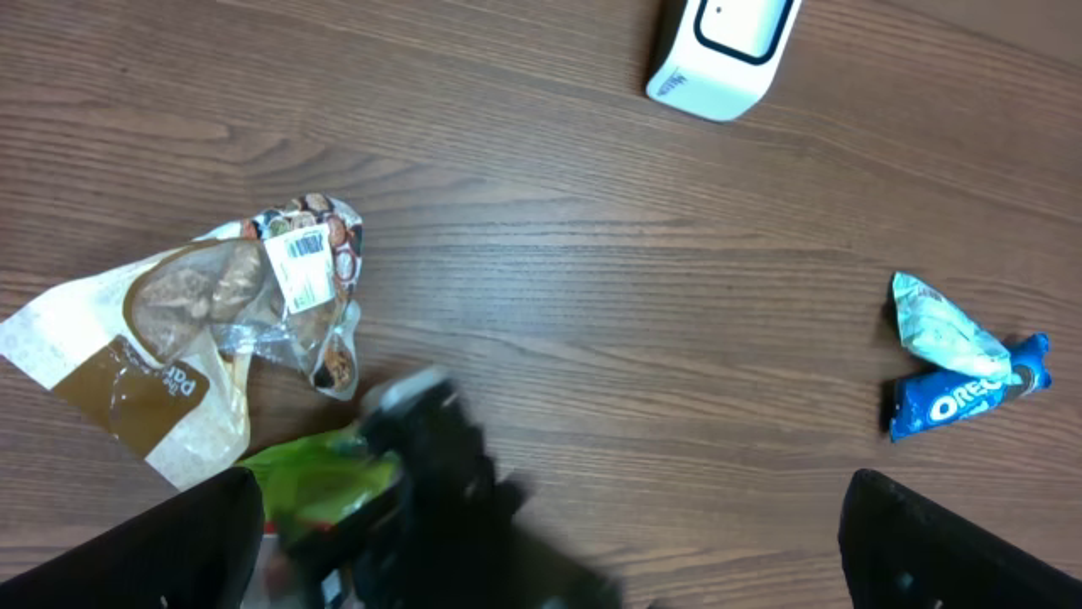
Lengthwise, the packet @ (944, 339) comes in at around 5 in.
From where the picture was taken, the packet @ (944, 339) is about 20 in away.
